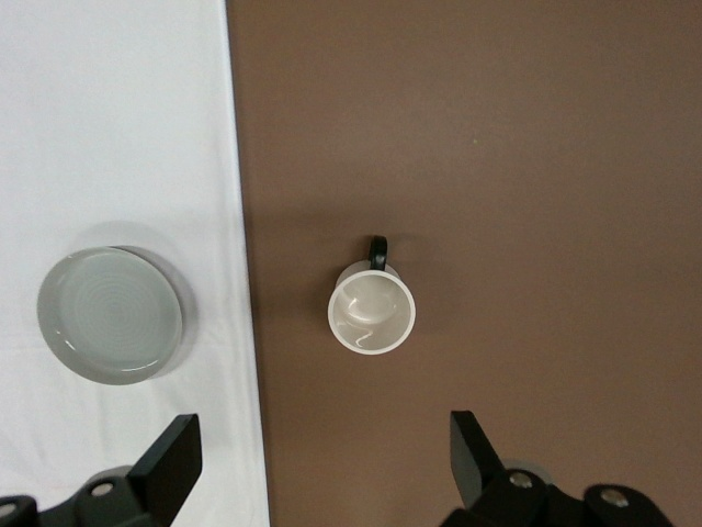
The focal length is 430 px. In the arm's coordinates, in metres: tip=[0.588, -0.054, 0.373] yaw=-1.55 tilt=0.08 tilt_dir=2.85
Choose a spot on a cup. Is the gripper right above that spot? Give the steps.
Cup: at (371, 312)
Where the gripper would land: (349, 254)
Error right in the picture ≈ 0.026 m
Error up in the picture ≈ -0.076 m
Picture right, in the arm's axes = (cos(yaw), sin(yaw)) = (cos(-1.55), sin(-1.55)) = (0.021, -1.000)
Picture up, in the arm's axes = (-sin(yaw), cos(yaw)) = (1.000, 0.021)
Move = error right × picture right + error up × picture up = 0.026 × (0.021, -1.000) + (-0.076) × (1.000, 0.021) = (-0.075, -0.028) m
Goal = tip + move = (0.588, -0.054) + (-0.075, -0.028) = (0.513, -0.082) m
Length of the move = √((-0.075)² + (-0.028)²) = 0.080 m
Lined up (within 0.02 m)? 0.080 ≥ 0.02, so no
